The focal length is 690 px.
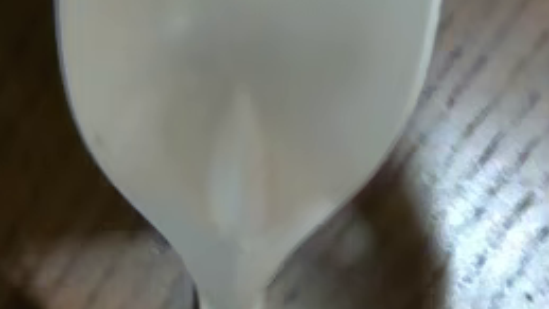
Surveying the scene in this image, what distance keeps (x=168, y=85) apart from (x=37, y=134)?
0.017 meters

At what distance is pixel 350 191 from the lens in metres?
0.090

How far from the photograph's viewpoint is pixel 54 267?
0.296 feet

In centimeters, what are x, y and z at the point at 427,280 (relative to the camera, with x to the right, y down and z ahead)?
(2.1, 1.7, 9.8)

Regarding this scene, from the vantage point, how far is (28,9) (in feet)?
0.245

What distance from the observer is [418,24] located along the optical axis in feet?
0.264

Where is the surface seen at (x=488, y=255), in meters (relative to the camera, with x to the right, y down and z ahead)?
(0.029, 0.014, 0.097)

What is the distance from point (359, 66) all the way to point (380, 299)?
35 millimetres

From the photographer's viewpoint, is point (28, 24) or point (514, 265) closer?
point (28, 24)

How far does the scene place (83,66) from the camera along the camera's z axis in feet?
0.256

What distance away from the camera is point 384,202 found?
0.091m

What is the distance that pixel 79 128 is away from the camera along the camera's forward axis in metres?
0.081

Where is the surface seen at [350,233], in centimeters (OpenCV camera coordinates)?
(1.0, 1.0, 9.3)

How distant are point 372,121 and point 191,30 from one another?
0.082 feet

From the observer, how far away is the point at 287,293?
9.6 centimetres

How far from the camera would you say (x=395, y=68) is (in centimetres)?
8.3
